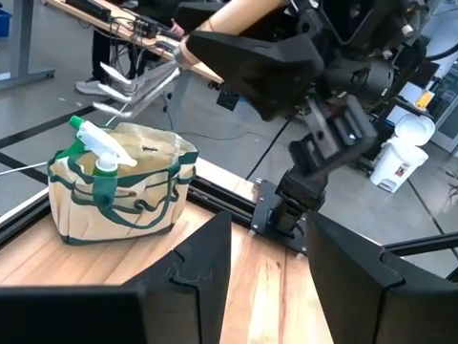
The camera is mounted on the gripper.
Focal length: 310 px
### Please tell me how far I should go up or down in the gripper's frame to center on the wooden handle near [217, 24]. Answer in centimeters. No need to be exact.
8 centimeters up.

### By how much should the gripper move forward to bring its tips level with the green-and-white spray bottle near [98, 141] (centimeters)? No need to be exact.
28 centimeters.

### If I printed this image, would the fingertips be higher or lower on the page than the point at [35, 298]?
Higher.

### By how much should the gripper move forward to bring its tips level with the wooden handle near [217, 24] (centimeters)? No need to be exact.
11 centimeters.

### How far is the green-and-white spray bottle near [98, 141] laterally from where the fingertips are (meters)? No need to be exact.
0.19 meters to the left.

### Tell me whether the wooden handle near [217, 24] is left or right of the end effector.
Left.

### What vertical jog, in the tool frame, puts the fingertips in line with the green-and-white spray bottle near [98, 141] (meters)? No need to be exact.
0.04 meters down.

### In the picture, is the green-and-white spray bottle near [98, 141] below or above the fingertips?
Above.

